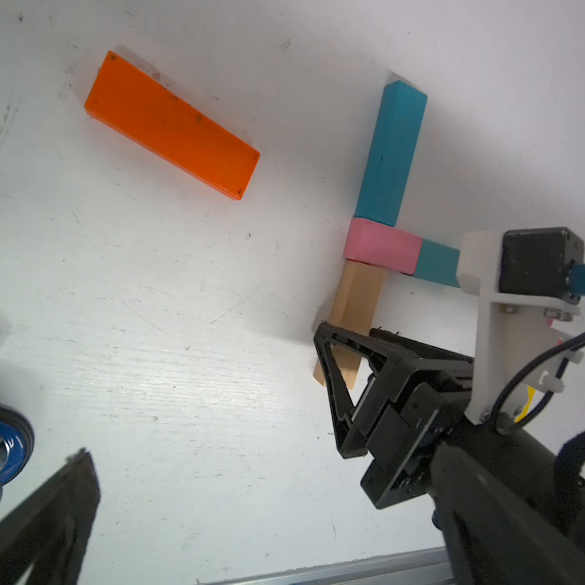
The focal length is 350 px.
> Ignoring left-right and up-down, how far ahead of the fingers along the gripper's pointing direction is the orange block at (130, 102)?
12.8 centimetres.
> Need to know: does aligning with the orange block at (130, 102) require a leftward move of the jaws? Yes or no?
Yes.
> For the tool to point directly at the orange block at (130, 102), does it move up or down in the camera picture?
Up.
